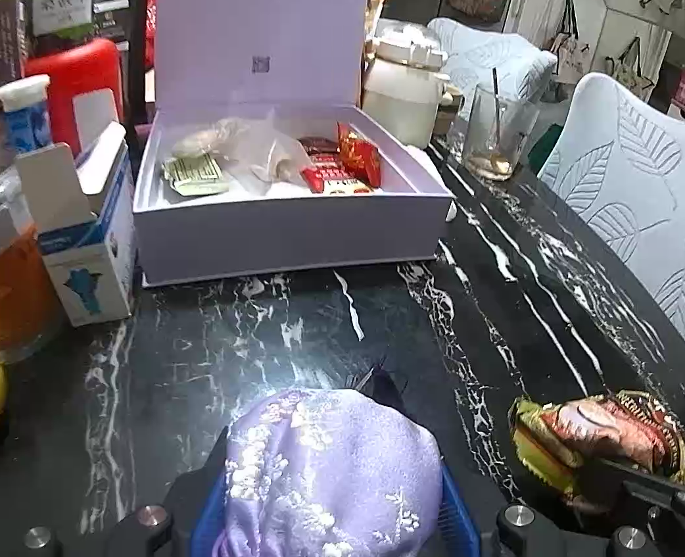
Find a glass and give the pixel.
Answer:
[497, 141]

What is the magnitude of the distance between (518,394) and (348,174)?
25.6cm

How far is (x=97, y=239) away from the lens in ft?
0.606

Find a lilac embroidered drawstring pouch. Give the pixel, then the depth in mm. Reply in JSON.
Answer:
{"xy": [327, 500], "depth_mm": 77}

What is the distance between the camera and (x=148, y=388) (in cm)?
19.0

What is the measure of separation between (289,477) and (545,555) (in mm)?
57

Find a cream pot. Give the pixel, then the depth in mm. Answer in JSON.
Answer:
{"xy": [405, 85], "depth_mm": 416}

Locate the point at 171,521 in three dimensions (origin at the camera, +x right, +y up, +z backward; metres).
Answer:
(-0.035, -0.049, -0.066)

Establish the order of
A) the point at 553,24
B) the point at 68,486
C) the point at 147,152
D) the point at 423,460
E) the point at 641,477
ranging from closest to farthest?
1. the point at 423,460
2. the point at 641,477
3. the point at 68,486
4. the point at 147,152
5. the point at 553,24

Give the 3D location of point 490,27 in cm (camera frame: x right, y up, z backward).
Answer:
(82.1, 142.8, -183.5)

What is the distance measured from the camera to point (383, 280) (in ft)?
0.942

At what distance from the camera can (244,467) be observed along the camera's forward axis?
84mm

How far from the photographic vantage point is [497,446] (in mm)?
194

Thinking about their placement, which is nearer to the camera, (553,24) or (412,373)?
(412,373)

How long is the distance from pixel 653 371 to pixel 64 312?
443 millimetres

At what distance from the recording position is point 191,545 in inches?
2.45

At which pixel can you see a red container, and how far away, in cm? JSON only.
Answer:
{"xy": [77, 92], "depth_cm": 21.9}

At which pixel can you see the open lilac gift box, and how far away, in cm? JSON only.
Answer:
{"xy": [294, 230], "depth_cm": 26.0}

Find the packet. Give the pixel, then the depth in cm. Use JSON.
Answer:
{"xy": [596, 440], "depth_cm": 12.7}

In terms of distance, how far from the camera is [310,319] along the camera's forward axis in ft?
0.810

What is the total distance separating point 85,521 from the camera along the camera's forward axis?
12.8cm

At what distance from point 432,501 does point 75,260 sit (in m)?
0.206

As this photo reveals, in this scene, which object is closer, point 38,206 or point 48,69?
point 38,206
